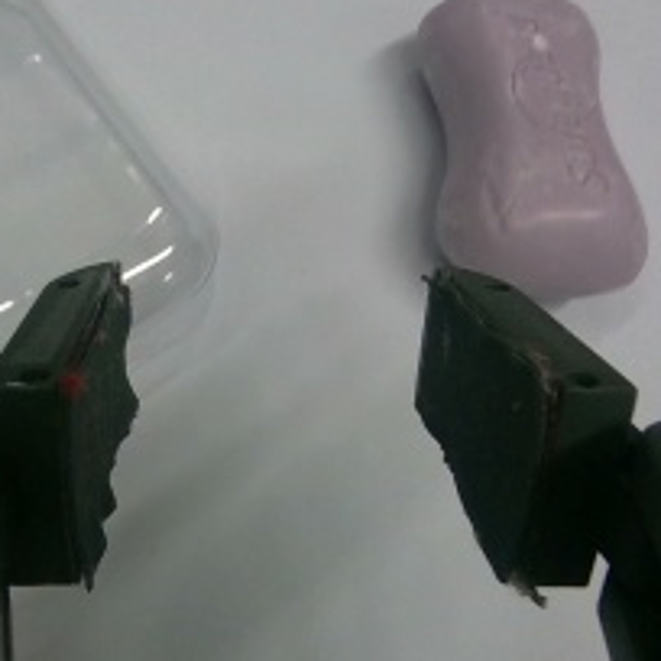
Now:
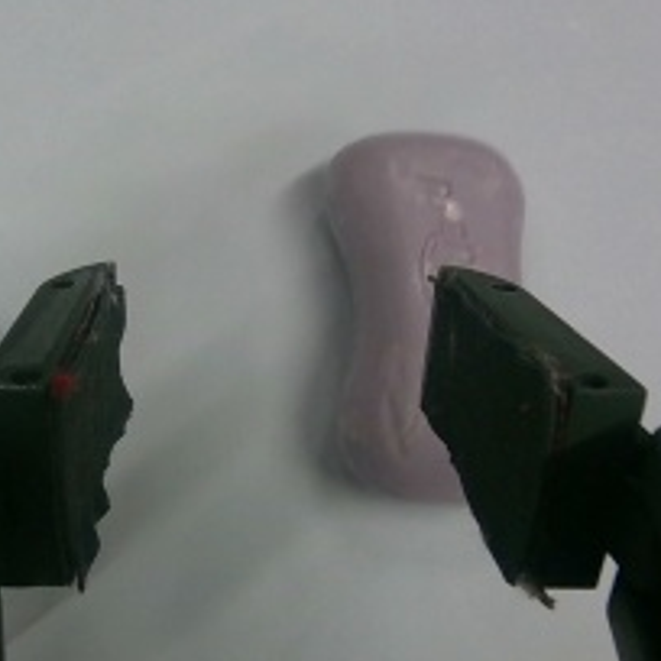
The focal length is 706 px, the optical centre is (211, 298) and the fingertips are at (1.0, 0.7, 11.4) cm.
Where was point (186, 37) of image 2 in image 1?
out of view
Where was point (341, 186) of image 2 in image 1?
[435, 34]
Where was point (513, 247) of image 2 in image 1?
[593, 79]
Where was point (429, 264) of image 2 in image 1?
[520, 80]
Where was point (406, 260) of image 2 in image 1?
[500, 77]
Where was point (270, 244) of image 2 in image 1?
[368, 96]
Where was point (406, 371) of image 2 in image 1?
[504, 163]
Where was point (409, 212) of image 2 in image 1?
[500, 42]
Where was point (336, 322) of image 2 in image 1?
[430, 149]
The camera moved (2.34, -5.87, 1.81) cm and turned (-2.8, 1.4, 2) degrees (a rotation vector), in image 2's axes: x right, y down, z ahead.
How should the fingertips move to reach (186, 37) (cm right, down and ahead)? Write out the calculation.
In image 1: out of view, so can't triangulate
Estimated depth ≈ 21.9 cm
Right of the camera = (x − centre x) × depth ÷ focal length = (186 − 211) × 21.9 ÷ 706 = -0.8 cm
Down from the camera = (y − centre y) × depth ÷ focal length = (37 − 298) × 21.9 ÷ 706 = -8.1 cm
From the fingertips = (right, down, depth) − fingertips = (-0.8, -8.1, 21.9) − (1.0, 0.7, 11.4) = (-1.8, -8.8, 10.5) cm
Between the fingers? no
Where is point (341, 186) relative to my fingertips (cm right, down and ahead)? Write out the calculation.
In image 1: (435, 34)
Lens distortion: small
With the camera's turn undone = (435, 34) rotated by (2.8, -1.4, -2) degrees = (410, -11)
Parallax in y = -11 − 186 = -197 px
Pixels from centre = -11 − 298 = -309 px
Depth = (focal length × move down − pixels from centre × move ahead) ÷ parallax = (706 × (-5.87) − (-309) × 1.81) ÷ (-197) = (-4144.22 − (-559.29)) ÷ (-197) = -3584.93 ÷ (-197) = 18.2 cm
Right of the camera = (x − centre x) × depth ÷ focal length = (341 − 211) × 18.2 ÷ 706 = 3.4 cm
Down from the camera = (y − centre y) × depth ÷ focal length = (186 − 298) × 18.2 ÷ 706 = -2.9 cm
From the fingertips = (right, down, depth) − fingertips = (3.4, -2.9, 18.2) − (1.0, 0.7, 11.4) = (2.4, -3.6, 6.8) cm
Between the fingers? no
